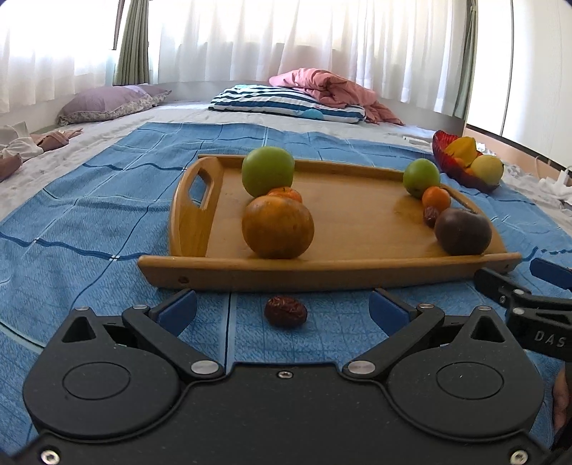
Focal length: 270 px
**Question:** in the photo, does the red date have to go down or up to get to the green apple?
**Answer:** up

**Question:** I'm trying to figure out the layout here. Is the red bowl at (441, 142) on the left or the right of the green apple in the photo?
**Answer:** right

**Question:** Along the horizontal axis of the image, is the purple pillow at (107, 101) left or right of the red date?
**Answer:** left

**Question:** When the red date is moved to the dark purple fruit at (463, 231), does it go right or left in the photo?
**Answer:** right

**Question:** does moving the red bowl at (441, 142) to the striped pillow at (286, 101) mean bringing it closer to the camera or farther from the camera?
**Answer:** farther

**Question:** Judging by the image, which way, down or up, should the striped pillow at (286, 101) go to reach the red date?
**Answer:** down

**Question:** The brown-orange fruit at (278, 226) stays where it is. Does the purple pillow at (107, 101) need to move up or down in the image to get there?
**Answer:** down

